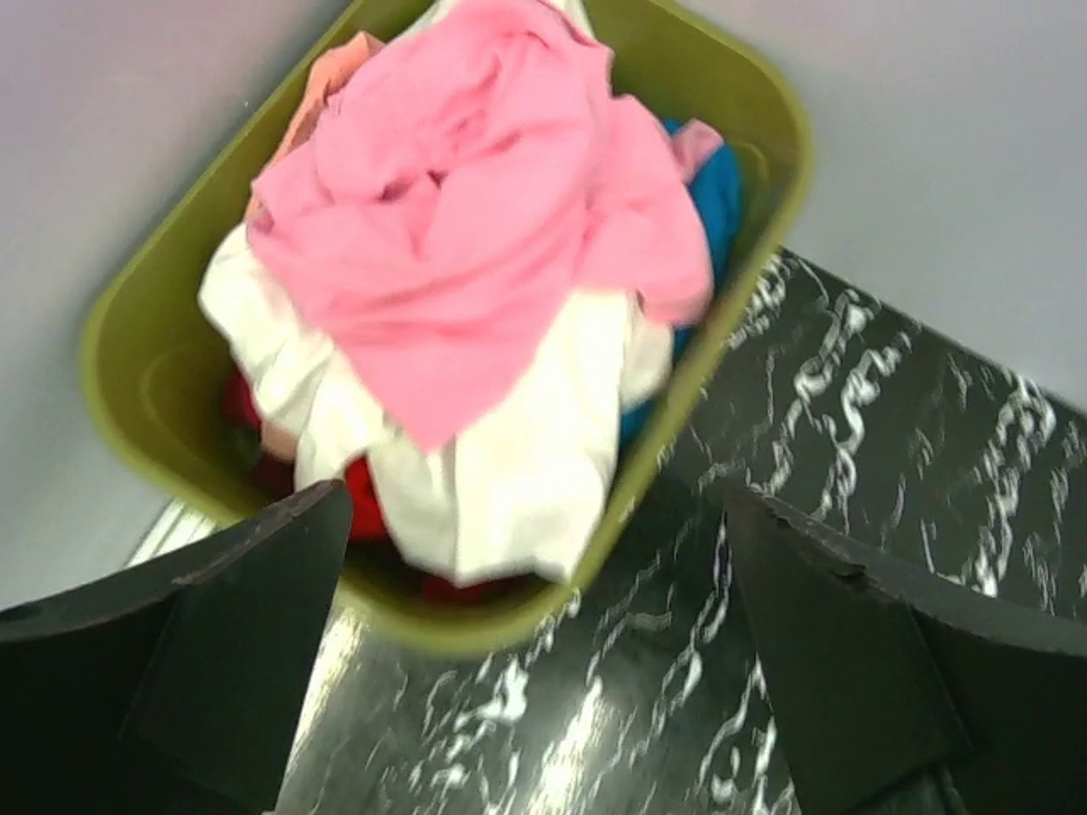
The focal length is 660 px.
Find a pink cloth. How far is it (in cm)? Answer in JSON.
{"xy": [473, 182], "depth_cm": 30.4}
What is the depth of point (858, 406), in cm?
52.7
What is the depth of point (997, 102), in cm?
35.6
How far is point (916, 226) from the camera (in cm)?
46.2
